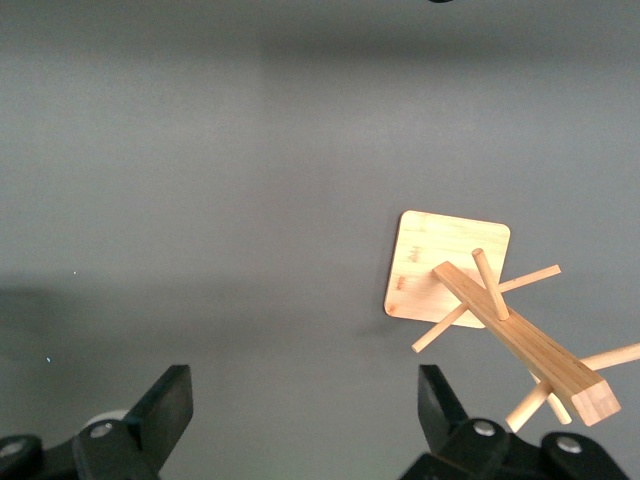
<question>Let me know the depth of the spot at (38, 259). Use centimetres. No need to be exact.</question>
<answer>58 cm</answer>
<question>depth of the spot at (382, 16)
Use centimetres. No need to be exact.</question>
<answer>52 cm</answer>
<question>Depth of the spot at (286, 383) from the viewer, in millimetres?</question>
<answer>612 mm</answer>
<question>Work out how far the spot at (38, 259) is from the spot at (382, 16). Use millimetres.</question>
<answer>610 mm</answer>
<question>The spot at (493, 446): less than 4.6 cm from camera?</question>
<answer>No</answer>
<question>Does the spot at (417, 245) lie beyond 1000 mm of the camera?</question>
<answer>No</answer>
